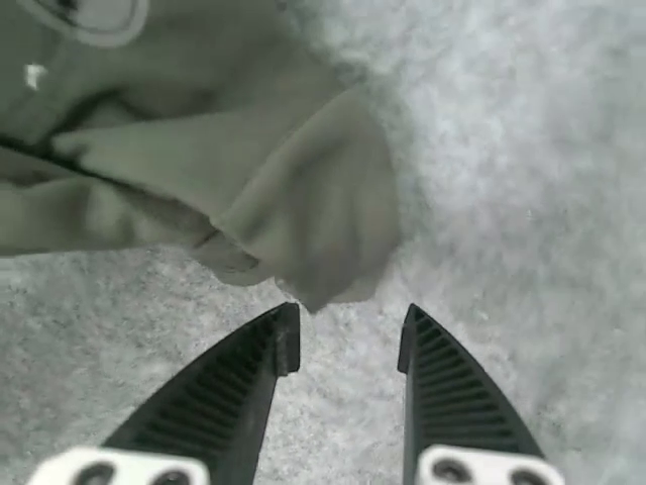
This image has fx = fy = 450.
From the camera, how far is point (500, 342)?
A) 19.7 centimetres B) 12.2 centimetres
A)
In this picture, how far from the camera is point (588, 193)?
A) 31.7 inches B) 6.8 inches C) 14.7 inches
B)
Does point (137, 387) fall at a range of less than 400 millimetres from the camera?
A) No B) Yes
B)
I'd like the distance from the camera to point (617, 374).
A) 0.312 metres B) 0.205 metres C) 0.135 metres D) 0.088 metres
B)
